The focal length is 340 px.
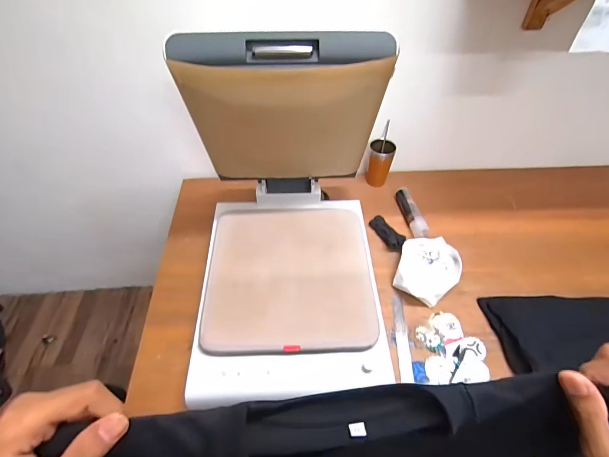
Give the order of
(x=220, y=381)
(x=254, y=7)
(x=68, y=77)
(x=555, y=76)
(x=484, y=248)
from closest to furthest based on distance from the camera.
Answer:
(x=220, y=381), (x=484, y=248), (x=555, y=76), (x=68, y=77), (x=254, y=7)

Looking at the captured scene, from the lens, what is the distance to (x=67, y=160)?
181.3 cm

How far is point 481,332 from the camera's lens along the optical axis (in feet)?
2.772

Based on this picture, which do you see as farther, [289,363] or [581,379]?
[289,363]

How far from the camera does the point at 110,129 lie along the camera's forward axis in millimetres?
1868

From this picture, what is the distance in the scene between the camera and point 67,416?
0.767 feet

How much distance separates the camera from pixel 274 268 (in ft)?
2.777

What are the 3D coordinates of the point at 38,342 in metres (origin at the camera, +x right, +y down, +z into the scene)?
(-1.272, 0.543, 1.640)

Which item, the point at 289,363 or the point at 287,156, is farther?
the point at 287,156

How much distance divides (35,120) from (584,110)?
234.6 centimetres

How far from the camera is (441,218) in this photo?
112.7 centimetres

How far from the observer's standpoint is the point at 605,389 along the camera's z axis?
258mm

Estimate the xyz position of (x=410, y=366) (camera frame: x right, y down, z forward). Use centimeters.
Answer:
(24.5, 32.0, 79.2)

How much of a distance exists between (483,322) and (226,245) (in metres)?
0.673

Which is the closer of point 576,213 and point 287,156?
point 287,156

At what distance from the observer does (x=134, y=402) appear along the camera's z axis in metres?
0.750

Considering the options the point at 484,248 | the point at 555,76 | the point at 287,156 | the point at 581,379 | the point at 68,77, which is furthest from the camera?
the point at 68,77

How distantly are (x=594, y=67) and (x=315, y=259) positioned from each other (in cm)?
115.4

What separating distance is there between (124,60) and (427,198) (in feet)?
5.459

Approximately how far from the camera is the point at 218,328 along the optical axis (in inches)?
29.09

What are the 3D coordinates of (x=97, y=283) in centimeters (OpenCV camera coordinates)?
(-123.6, 33.1, 204.8)

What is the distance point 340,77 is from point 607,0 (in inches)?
17.58

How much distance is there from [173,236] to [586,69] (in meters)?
1.449
